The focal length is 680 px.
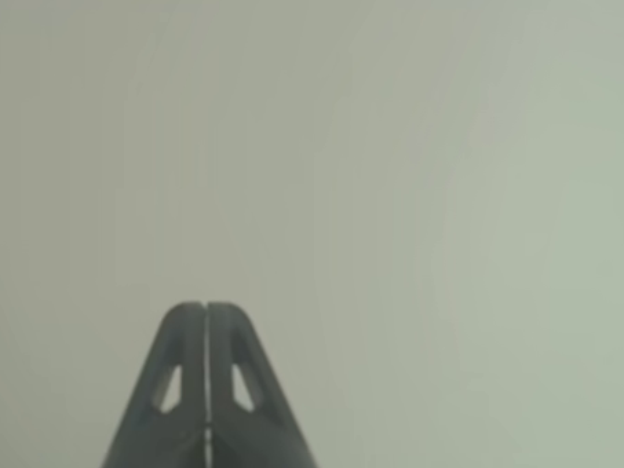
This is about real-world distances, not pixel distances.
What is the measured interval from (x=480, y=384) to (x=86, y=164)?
0.513 m

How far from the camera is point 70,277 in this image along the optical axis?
2.150ft

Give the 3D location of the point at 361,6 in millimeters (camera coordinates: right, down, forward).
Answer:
(39, -184, 563)

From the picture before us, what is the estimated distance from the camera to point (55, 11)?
20.64 inches

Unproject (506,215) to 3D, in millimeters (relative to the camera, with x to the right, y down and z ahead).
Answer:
(188, -17, 690)

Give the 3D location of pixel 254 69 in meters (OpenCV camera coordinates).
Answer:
(-0.049, -0.139, 0.576)

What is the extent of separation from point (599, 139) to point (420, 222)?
0.575 feet

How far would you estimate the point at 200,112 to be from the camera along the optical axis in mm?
588

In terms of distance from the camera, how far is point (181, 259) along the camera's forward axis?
66.4 cm

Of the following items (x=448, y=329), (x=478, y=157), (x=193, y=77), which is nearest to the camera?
(x=193, y=77)

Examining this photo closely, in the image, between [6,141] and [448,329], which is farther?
[448,329]

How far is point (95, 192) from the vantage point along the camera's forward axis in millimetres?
611

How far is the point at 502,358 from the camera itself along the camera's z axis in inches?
31.03

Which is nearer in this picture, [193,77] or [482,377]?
[193,77]

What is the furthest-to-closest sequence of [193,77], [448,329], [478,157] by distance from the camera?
[448,329] > [478,157] > [193,77]

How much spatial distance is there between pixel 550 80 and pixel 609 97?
0.060 meters

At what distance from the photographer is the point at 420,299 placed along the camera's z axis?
28.84 inches

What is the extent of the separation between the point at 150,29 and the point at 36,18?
9.2cm

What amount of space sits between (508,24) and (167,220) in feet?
1.127

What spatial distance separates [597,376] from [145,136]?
0.586m

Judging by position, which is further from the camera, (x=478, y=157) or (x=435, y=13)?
(x=478, y=157)

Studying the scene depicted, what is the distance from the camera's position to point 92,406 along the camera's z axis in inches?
29.57

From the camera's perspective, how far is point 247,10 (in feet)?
1.805
